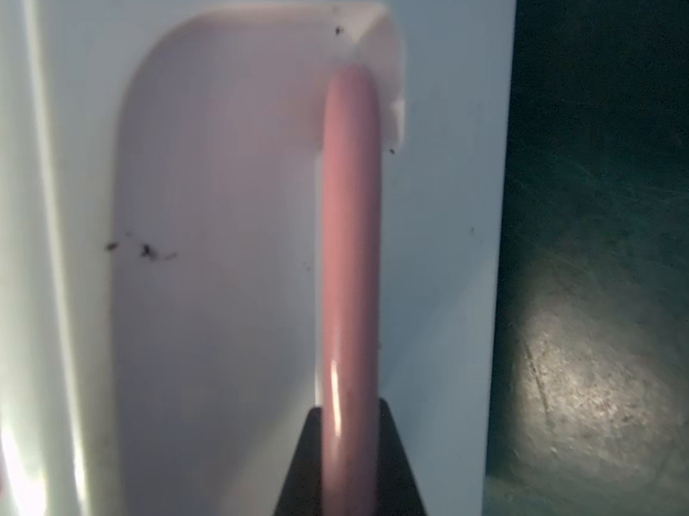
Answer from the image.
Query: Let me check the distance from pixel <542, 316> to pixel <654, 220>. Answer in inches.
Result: About 2.1 in
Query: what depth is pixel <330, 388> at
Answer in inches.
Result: About 2.5 in
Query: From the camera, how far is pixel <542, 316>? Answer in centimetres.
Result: About 17.1 cm
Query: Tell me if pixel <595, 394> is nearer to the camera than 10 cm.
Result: No
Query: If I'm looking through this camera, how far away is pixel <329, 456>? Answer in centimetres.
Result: About 6.6 cm
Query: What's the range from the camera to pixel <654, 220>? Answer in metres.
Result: About 0.142 m
